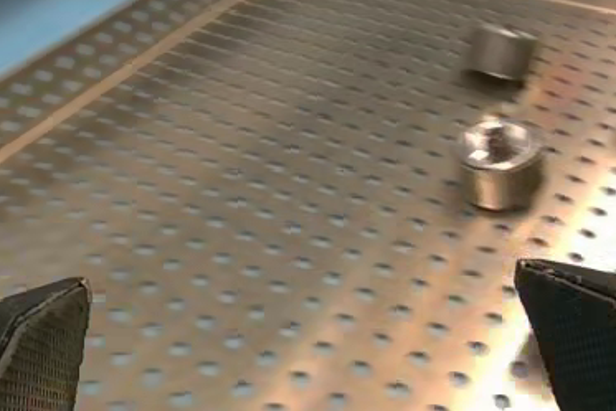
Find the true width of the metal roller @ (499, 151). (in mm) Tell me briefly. Looks like 35 millimetres.
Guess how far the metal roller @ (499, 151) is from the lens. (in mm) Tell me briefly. 289 millimetres.
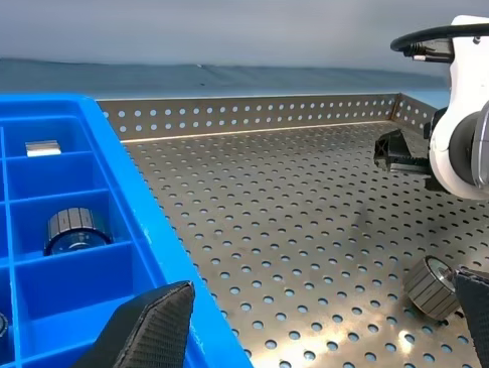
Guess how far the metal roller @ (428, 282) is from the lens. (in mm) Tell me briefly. 250 millimetres.
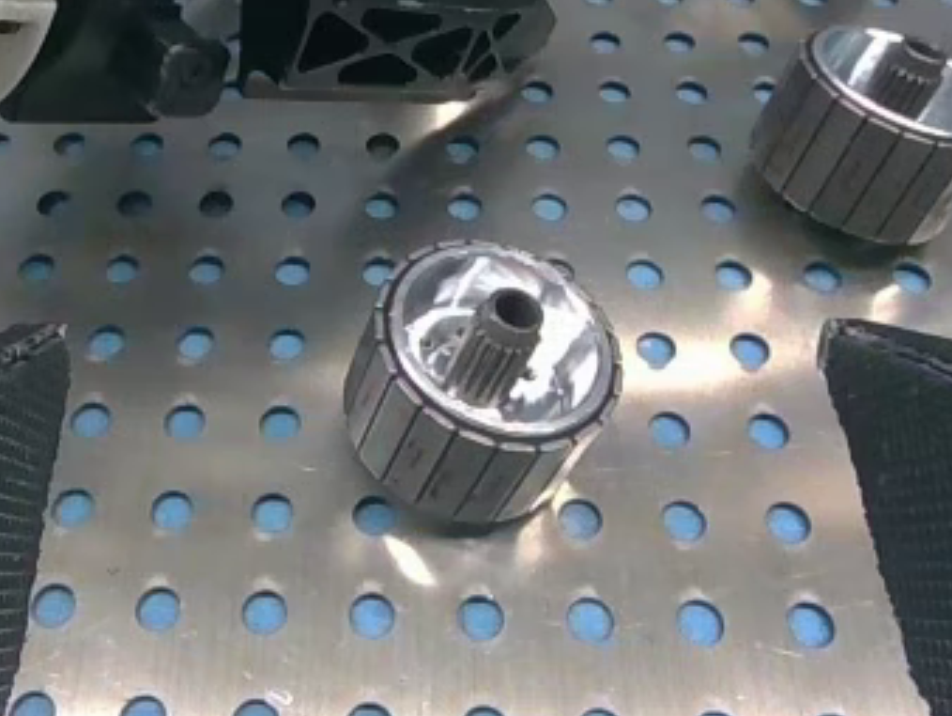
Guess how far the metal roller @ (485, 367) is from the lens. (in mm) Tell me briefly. 167 millimetres.
